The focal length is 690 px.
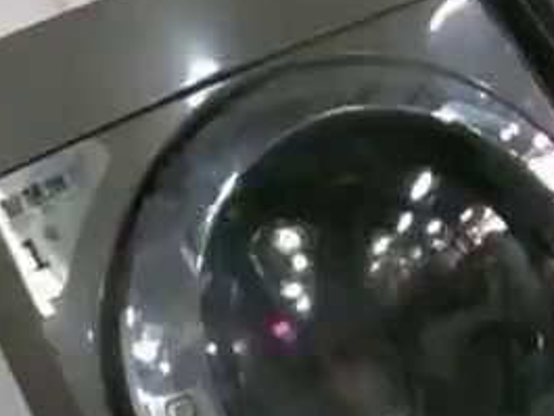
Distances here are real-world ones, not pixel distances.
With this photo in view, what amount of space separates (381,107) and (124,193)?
0.27 meters

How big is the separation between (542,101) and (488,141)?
127mm

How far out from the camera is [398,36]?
78.3 centimetres

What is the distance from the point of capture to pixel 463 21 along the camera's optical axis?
0.82 metres

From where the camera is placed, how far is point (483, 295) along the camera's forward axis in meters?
0.73

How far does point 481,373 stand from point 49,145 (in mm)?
478

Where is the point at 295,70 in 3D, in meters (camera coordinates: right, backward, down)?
(0.017, -0.686, -0.132)

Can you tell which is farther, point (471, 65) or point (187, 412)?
point (471, 65)

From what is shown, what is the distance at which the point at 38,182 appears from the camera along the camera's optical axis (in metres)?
0.61

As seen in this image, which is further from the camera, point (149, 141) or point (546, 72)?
point (546, 72)

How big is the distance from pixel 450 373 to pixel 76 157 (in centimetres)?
42.3

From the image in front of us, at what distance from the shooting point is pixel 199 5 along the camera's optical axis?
2.397 ft

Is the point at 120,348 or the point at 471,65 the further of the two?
the point at 471,65

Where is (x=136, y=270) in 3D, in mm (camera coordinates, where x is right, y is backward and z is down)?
(-120, -579, 54)

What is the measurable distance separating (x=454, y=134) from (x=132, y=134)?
32.2cm

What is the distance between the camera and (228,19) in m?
0.73

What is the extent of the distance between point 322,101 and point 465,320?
0.27 meters

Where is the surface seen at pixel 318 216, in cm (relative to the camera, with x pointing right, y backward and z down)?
(4.1, -70.0, 0.9)

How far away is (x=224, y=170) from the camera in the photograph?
0.62 meters

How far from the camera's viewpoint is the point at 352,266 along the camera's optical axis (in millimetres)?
705

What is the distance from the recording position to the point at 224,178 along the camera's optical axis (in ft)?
2.03
